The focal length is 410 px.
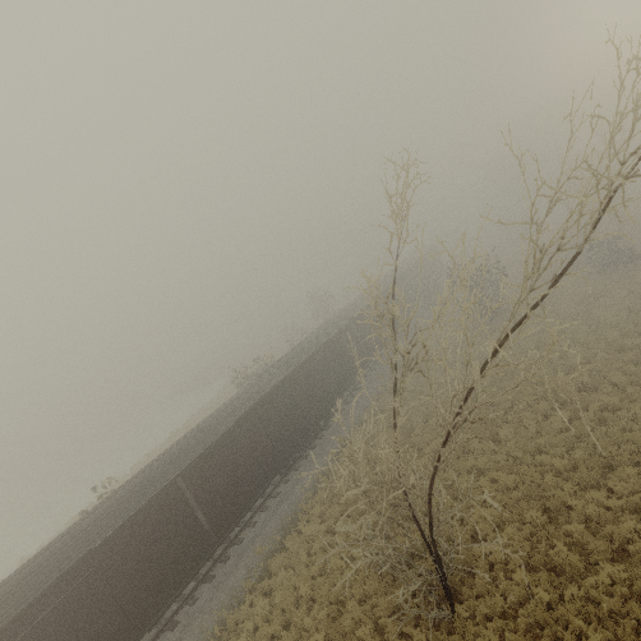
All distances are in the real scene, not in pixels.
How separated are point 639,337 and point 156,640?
25.1m

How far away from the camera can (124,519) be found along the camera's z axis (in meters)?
13.4

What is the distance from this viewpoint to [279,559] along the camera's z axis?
1570cm

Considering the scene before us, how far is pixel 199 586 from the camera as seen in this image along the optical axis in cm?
1579

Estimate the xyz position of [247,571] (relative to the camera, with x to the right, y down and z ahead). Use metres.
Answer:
(-3.04, 10.33, 15.77)

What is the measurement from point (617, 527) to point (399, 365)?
20.8 meters

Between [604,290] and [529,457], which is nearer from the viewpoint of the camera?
[529,457]

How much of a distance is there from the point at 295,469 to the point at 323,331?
10.3 m

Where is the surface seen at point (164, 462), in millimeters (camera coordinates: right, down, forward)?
(-6656, 6084, 16522)

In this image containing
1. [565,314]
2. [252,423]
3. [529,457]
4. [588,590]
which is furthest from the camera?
[565,314]

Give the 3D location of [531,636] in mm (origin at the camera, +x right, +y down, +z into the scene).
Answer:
(5239, 7913, 9789)

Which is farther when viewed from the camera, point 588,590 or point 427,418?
point 427,418

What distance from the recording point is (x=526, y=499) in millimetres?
13790

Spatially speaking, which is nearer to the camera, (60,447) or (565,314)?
(565,314)

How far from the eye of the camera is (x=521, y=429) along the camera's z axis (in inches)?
673

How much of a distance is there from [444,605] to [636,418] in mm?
10325

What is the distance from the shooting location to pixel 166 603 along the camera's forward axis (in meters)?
13.7

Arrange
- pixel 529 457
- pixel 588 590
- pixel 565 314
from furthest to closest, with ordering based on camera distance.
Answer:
pixel 565 314, pixel 529 457, pixel 588 590

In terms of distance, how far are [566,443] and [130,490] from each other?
16.7 m

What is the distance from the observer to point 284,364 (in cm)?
2438
